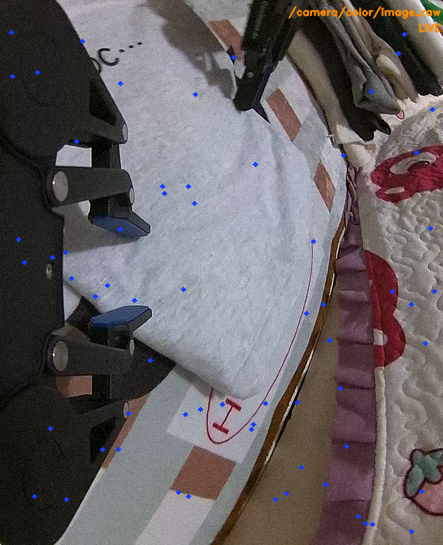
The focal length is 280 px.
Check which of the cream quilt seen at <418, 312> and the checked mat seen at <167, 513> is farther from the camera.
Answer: cream quilt
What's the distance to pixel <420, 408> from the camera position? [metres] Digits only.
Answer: 0.209
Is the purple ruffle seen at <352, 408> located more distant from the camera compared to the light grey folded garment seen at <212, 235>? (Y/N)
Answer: Y
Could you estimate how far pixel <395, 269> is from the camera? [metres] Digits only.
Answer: 0.346
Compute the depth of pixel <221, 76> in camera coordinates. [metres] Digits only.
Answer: 0.231
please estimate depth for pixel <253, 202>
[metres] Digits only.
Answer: 0.229
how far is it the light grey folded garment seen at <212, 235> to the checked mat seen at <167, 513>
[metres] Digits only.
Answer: 0.230
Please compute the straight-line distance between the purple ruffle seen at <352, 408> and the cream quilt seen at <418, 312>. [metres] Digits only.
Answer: 0.138
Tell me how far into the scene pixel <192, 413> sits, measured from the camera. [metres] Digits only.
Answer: 0.204
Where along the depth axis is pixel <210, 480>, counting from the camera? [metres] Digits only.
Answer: 0.211
